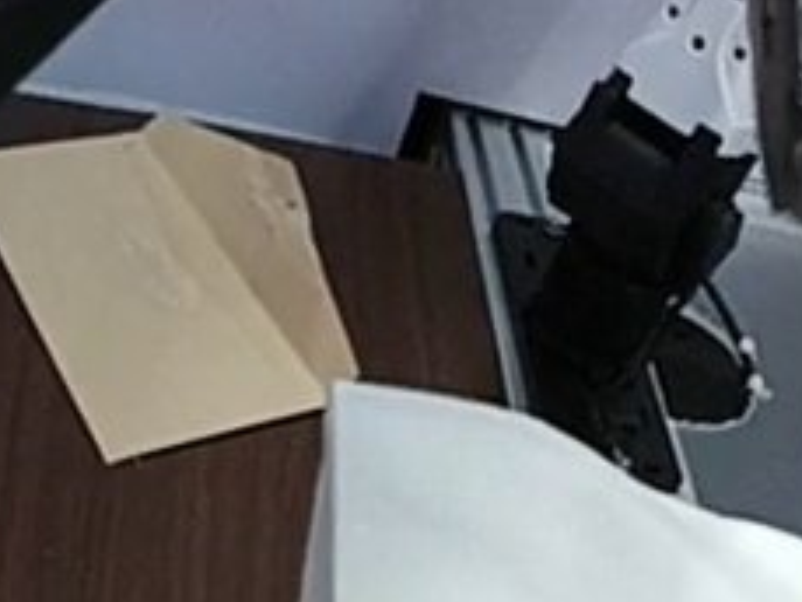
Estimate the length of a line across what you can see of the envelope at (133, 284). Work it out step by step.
Real span ≈ 13.7 cm
Edges: (30, 317), (311, 230)
Span in the image = √((311 − 30)² + (317 − 230)²) = 294 px
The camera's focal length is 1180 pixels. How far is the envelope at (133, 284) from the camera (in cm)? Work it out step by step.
Depth = focal length × real span ÷ span in the image = 1180 × 13.7 ÷ 294 = 55.0 cm
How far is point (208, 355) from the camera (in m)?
0.53
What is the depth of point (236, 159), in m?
0.60
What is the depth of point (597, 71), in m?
0.73
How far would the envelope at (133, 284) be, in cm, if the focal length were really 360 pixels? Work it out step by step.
Depth = focal length × real span ÷ span in the image = 360 × 13.7 ÷ 294 = 16.8 cm
